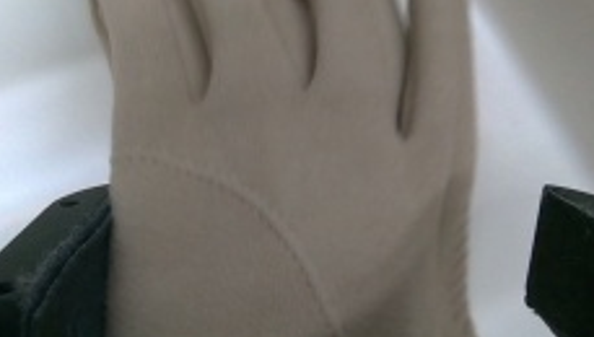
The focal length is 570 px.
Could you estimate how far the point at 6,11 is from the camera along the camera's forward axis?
157 mm

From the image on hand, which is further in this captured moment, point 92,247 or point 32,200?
point 32,200

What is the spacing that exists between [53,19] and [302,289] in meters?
0.114

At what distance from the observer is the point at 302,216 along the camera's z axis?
0.328 ft

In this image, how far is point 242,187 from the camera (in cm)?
10.0

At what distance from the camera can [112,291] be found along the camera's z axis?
0.288 ft

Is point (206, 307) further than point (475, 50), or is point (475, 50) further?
point (475, 50)

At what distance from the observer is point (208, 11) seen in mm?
125

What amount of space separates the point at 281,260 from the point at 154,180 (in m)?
0.026

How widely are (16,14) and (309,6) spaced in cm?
8.4

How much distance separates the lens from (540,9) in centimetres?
18.1

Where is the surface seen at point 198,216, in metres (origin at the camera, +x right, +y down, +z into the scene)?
(-0.017, 0.008, 0.096)

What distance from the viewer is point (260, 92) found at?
4.59 inches

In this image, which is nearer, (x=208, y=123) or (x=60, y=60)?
(x=208, y=123)

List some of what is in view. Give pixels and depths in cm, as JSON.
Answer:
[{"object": "glove", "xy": [289, 263], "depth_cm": 9.5}]

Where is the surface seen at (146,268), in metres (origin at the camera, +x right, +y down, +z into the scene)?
(-0.024, 0.016, 0.090)

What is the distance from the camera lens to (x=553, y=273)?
0.307 ft

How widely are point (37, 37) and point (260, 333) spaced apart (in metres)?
0.114
